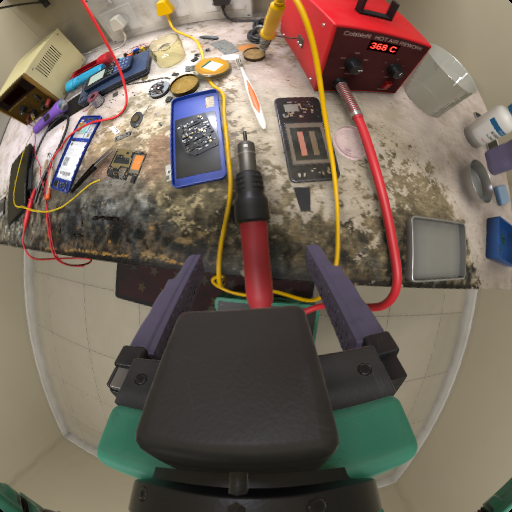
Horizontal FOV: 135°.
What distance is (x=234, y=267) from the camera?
0.261 metres

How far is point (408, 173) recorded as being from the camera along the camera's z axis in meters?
0.253

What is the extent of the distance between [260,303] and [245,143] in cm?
18.1

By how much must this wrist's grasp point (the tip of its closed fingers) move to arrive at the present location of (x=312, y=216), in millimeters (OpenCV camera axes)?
(71, -51, 89)

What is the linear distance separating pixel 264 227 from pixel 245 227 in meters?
0.021

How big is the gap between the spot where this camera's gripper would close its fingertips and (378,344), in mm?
116

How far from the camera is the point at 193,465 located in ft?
0.071

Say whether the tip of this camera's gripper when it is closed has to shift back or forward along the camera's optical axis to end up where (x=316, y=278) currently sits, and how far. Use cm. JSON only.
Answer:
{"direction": "back", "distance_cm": 3.1}

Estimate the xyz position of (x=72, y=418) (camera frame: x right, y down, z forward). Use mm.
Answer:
(-1712, 1516, 1080)

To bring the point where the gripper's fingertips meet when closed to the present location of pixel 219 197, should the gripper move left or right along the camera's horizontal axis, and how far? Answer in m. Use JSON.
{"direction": "left", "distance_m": 0.044}

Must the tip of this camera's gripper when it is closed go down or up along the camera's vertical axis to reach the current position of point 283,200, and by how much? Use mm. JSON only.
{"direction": "up", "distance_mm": 71}

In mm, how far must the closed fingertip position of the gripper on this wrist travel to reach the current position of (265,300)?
79

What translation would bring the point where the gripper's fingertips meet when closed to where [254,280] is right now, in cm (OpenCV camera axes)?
(0.0, 2.4, 6.2)

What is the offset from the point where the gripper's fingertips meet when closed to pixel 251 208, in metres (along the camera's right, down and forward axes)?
(-0.003, -0.052, 0.053)

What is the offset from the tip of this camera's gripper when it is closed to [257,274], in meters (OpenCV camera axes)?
(0.003, 0.017, 0.061)

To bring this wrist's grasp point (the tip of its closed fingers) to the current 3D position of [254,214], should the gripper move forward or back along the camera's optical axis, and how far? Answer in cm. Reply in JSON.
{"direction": "forward", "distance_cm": 5.3}

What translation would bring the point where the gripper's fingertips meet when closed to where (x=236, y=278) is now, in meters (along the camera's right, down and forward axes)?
(-0.091, 0.104, 0.849)

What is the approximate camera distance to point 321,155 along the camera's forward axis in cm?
25.1

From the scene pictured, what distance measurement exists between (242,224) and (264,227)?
2.4 cm

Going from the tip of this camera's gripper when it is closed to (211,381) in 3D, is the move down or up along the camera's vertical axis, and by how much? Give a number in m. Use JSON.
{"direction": "down", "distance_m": 0.019}
